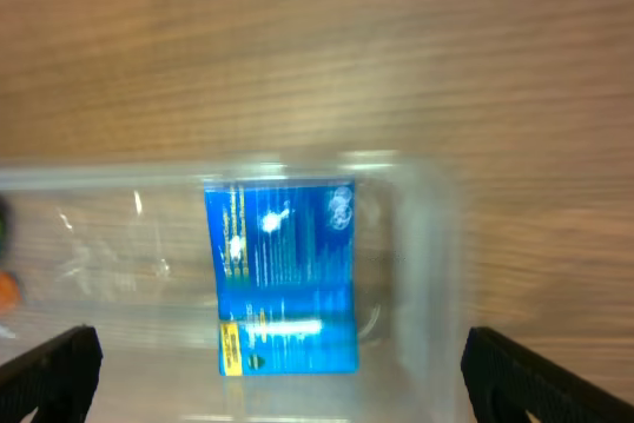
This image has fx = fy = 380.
Question: What is the separation between the fingertips and the blue box at pixel (281,223)?
Answer: about 11.4 cm

